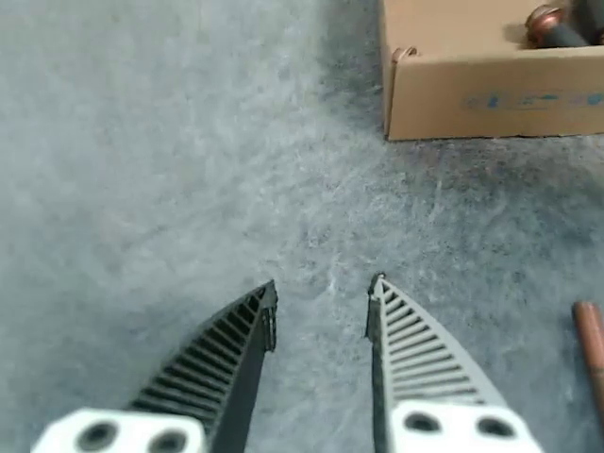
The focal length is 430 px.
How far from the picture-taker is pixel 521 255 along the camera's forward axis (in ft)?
0.62

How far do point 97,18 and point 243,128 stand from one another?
16.8 cm

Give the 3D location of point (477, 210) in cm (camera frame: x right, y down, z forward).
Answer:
(8.3, -0.7, 20.2)

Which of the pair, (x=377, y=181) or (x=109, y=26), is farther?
(x=109, y=26)

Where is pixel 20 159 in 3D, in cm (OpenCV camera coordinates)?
(-17.1, -4.1, 26.0)

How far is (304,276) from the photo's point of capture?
19.9 cm

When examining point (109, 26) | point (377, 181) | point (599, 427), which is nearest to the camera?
point (599, 427)

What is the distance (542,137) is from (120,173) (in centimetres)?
22.7

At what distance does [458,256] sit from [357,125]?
9.1cm

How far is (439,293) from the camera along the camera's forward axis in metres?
0.19

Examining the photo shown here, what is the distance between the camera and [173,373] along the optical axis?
0.09m

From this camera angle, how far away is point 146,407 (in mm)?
81

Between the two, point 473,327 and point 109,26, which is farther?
point 109,26

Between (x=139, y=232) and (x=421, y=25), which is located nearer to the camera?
(x=139, y=232)

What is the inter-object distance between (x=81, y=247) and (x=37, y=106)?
0.396ft

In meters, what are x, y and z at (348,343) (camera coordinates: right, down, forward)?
(0.020, 0.050, 0.182)

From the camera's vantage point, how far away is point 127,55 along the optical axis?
290 millimetres

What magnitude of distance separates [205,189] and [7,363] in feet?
0.41

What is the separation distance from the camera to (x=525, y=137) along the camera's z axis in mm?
217

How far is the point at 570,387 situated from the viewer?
16.3cm

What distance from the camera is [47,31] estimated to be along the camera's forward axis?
0.32m

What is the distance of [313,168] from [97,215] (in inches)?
4.72

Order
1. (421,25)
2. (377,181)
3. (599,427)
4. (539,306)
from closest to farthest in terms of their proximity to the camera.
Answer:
(599,427) → (539,306) → (377,181) → (421,25)
